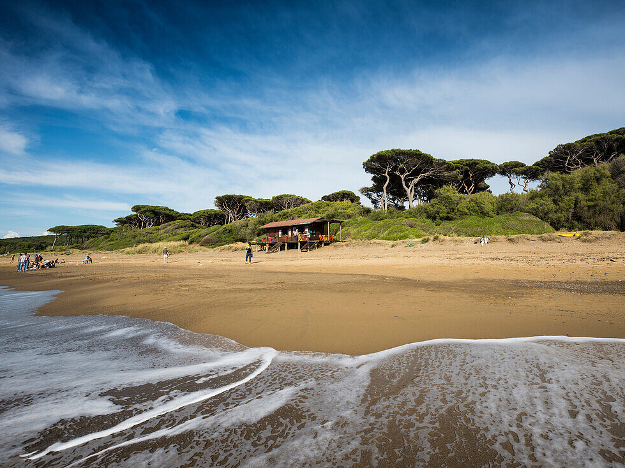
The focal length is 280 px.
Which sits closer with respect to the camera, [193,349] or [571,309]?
[193,349]

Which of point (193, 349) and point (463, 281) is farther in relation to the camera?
point (463, 281)

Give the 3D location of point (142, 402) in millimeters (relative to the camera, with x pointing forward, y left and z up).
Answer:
(2185, 1297, -1289)

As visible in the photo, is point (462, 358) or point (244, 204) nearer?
point (462, 358)

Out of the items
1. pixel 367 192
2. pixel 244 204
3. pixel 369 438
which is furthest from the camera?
pixel 244 204

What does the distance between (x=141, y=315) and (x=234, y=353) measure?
130 inches

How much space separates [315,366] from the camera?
2784 millimetres

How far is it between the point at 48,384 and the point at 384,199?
126 feet

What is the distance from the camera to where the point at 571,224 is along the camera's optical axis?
60.8 ft

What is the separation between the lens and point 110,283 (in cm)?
1088

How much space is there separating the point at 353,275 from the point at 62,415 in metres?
9.36

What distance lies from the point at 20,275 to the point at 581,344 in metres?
26.7

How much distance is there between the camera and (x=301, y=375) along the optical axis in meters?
2.58

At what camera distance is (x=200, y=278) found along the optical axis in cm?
1104

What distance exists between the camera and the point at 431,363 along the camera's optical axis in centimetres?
270

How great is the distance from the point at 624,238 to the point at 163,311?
20.8m

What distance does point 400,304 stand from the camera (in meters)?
5.21

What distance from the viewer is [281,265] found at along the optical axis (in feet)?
54.9

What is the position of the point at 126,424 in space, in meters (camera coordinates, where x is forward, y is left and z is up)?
(1.87, 1.20, -1.24)

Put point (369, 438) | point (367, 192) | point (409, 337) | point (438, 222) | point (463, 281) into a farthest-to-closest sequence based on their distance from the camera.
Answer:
point (367, 192), point (438, 222), point (463, 281), point (409, 337), point (369, 438)

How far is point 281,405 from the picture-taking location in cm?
203

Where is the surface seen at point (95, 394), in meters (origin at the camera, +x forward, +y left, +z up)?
(2.36, 1.77, -1.32)

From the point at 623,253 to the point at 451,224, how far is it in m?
12.8
